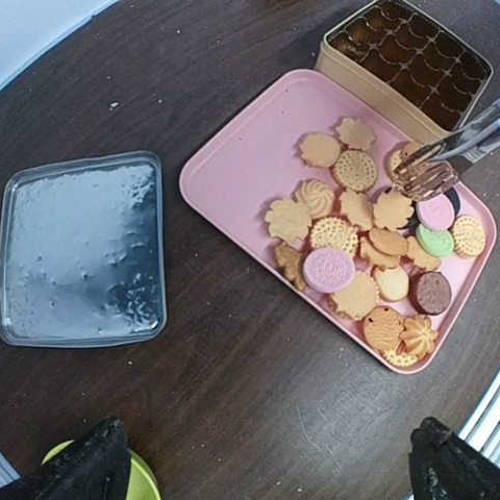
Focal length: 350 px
[request] To give the dark red cookie at (429, 286) more sideways clearance from the pink cookie at (327, 266), which way should the dark red cookie at (429, 286) be slid in the image, left or right?
(1) left
(2) right
[reply] 2
[request] From the middle of the image, which direction, right or left, should a sideways sweep go so that it meets the green cookie at (436, 242) on its way to the border?
(1) left
(2) right
[reply] 2
[request] From the camera's view, a person staring at the dark red cookie at (429, 286) hears 'look at the pink cookie at (327, 266)'. Which way do they turn, left or right?
(1) left
(2) right
[reply] 1
[request] Suppose the image is mirrored across its horizontal midline. Is the green cookie at (436, 242) then left or right of centre?
(1) right
(2) left
[reply] 1
